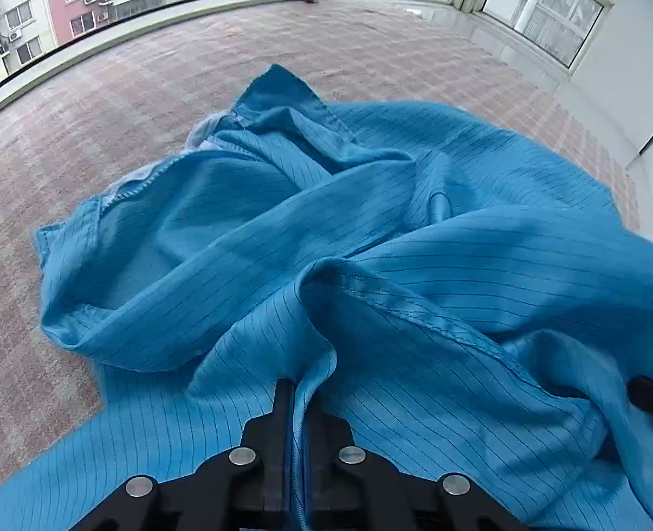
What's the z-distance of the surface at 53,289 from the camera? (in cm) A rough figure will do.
13 cm
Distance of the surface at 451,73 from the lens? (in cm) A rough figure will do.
51 cm
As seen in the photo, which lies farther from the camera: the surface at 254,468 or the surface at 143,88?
the surface at 143,88
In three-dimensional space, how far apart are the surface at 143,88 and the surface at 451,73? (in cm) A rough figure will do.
50 cm
